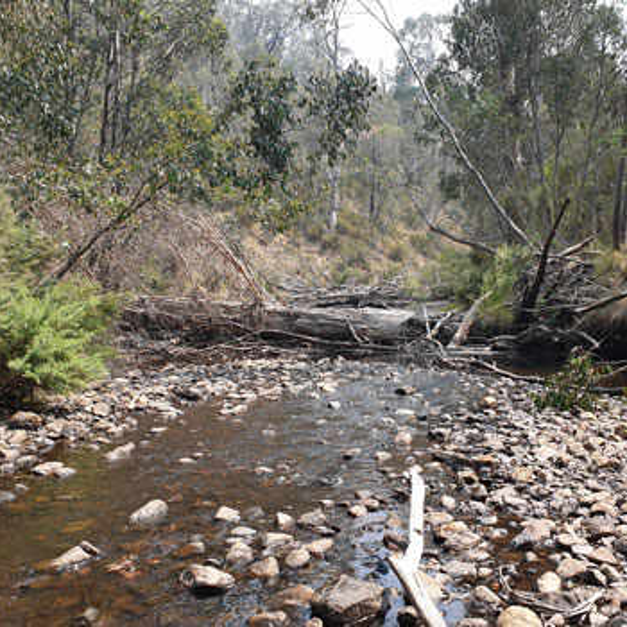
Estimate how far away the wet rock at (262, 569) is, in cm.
252.9
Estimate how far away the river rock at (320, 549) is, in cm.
274.6
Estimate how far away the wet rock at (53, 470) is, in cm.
365.4
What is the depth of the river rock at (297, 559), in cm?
262.3
